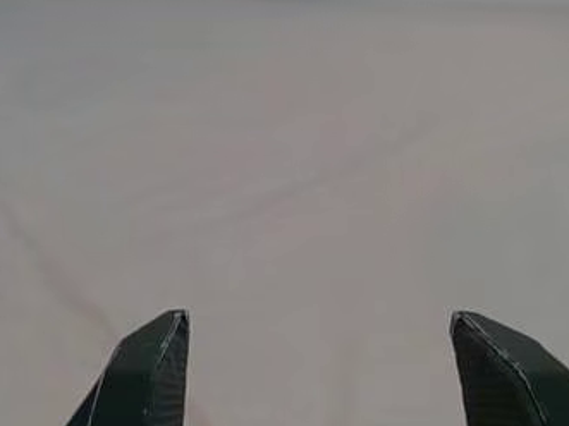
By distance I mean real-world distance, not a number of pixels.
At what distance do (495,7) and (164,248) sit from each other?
1.861 feet

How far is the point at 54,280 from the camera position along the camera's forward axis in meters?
0.52

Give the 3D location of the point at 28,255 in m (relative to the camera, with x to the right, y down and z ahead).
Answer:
(-0.203, 0.033, 0.545)

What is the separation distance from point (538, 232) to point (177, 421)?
20.77 inches

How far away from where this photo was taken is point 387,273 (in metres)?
0.54

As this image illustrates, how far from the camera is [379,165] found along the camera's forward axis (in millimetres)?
645

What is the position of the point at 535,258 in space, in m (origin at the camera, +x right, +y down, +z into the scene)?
(0.199, 0.036, 0.554)

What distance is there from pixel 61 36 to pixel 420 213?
0.50m

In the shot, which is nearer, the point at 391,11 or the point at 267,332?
the point at 267,332

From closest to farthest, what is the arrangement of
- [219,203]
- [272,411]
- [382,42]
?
[272,411]
[219,203]
[382,42]

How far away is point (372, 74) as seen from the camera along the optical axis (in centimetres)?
77.6

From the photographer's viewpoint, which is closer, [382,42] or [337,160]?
[337,160]

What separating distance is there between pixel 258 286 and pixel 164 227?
0.10 m

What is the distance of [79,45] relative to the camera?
0.82 m

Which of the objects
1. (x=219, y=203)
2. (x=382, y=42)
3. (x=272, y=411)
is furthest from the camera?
(x=382, y=42)

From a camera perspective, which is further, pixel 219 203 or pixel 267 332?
pixel 219 203

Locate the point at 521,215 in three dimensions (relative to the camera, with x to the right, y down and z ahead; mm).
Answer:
(201, 2, 593)

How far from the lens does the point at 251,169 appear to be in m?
0.64

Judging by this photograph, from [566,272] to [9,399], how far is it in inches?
16.46

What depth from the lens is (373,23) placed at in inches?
33.78

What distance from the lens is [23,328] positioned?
1.601 feet

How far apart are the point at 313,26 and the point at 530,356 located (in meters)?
0.80

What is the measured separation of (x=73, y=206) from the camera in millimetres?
589
